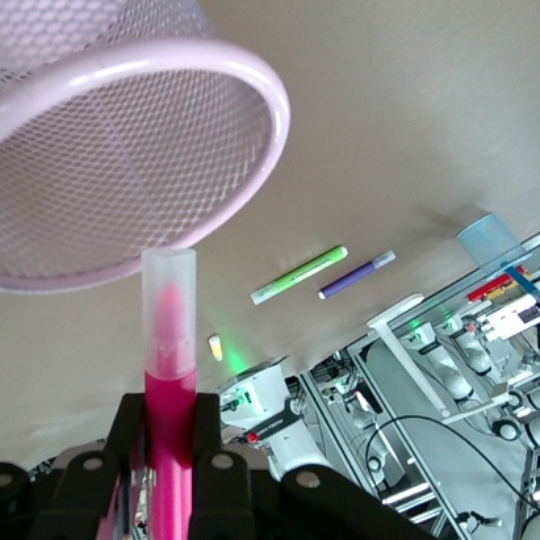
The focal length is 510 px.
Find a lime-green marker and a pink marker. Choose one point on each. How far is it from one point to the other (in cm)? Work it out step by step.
Lime-green marker: pixel (321, 263), depth ~ 62.3 cm
Pink marker: pixel (168, 276), depth ~ 14.0 cm
Difference in the image plane ~ 15.8 cm
Depth difference = 62.3 - 14.0 = 48.3 cm
Straight-line distance = sqrt(difference in the image plane**2 + depth difference**2) = sqrt(15.8**2 + 48.3**2) = 50.8 cm
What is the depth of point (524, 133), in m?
0.58
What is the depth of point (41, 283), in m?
0.14
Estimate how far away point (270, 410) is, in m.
1.13
